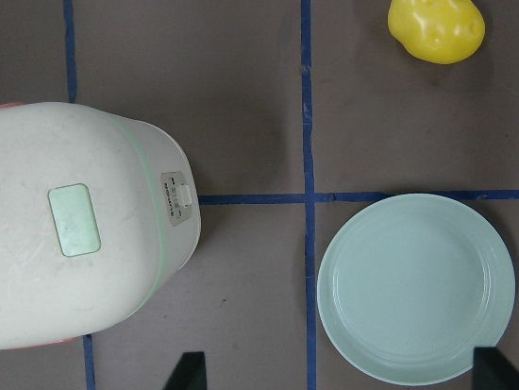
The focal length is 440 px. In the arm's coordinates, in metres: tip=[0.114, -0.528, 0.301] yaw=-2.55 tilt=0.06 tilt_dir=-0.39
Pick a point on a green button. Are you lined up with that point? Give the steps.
Green button: at (74, 218)
Where the gripper would land: (326, 241)
Gap right in the image ≈ -0.164 m
Gap up in the image ≈ 0.044 m
Image right, in the arm's axes = (cos(yaw), sin(yaw)) = (cos(-2.55), sin(-2.55)) = (-0.830, -0.558)
Image up, in the arm's axes = (-sin(yaw), cos(yaw)) = (0.558, -0.830)
Move = gap right · image right + gap up · image up = -0.164 · (-0.830, -0.558) + 0.044 · (0.558, -0.830) = (0.161, 0.055) m
Target = tip + move = (0.114, -0.528) + (0.161, 0.055) = (0.275, -0.473) m
Length of the move = √(0.161² + 0.055²) = 0.170 m
Lined up (within 0.02 m)? 0.170 ≥ 0.02, so no
